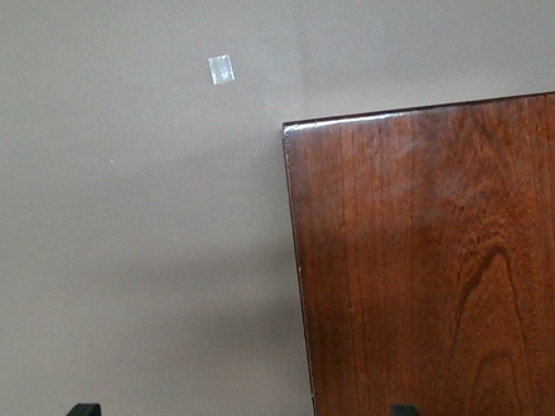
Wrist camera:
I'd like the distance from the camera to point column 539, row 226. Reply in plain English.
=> It's 0.381 m away.
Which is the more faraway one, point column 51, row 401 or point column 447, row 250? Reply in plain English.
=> Point column 51, row 401 is the farther one.
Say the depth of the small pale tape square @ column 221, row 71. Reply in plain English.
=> 0.567 m, roughly.
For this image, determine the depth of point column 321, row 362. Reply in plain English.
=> Approximately 0.393 m.
